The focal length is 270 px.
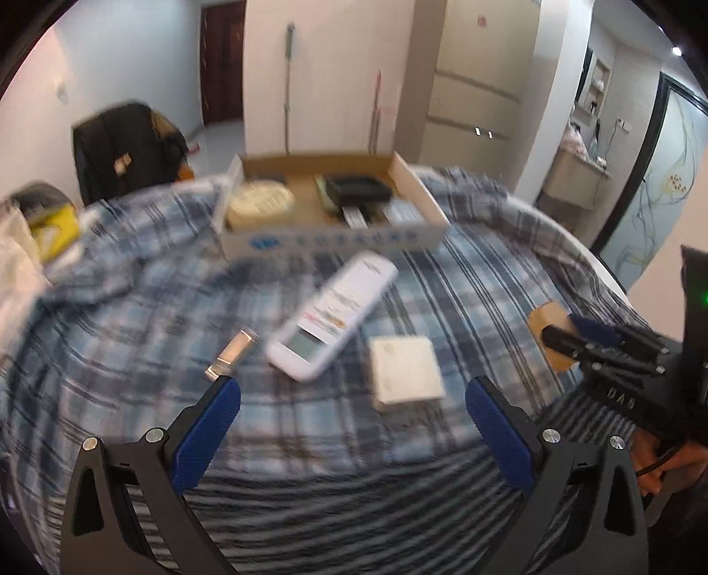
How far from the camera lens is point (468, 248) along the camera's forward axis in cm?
31.3

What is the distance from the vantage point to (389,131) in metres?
1.463

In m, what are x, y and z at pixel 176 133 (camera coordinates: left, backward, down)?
(0.878, -0.948, -0.820)

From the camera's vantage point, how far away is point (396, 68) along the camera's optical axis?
114.1 centimetres

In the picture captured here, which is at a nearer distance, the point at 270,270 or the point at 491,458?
the point at 491,458

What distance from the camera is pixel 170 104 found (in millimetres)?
1957

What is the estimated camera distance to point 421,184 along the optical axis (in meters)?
0.318

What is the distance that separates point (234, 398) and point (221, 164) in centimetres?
264.5

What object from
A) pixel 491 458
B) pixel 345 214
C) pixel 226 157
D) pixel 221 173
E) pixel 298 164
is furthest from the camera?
pixel 226 157

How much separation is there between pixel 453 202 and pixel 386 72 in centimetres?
141.7

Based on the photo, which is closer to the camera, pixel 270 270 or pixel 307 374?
pixel 307 374

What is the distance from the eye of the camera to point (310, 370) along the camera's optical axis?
17.2cm

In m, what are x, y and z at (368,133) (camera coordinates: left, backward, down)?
(-0.093, -1.453, -1.018)

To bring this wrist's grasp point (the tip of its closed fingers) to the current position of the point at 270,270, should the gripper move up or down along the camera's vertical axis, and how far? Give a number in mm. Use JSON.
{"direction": "up", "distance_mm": 61}

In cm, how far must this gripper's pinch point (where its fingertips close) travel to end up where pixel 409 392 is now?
5.5

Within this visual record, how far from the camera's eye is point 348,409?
17.2 centimetres

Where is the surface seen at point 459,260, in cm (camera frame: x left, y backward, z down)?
(-12.1, -29.4, -4.4)

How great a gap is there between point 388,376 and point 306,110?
1.629 meters

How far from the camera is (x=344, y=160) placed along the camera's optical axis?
0.367 m

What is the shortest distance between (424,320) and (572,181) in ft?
6.816

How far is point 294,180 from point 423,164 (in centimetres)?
109.0

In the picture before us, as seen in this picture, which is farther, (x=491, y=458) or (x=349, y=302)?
(x=349, y=302)

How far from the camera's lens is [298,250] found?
25.7 centimetres

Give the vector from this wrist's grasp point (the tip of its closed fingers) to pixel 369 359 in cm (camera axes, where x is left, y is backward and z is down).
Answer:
(-1.2, -7.0, 1.1)

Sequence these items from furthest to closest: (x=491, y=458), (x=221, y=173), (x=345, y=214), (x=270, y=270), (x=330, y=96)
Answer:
(x=221, y=173) → (x=330, y=96) → (x=345, y=214) → (x=270, y=270) → (x=491, y=458)

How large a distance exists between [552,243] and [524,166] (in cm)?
148.2

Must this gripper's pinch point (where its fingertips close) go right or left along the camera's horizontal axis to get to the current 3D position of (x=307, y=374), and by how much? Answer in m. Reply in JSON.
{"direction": "left", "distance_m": 0.030}
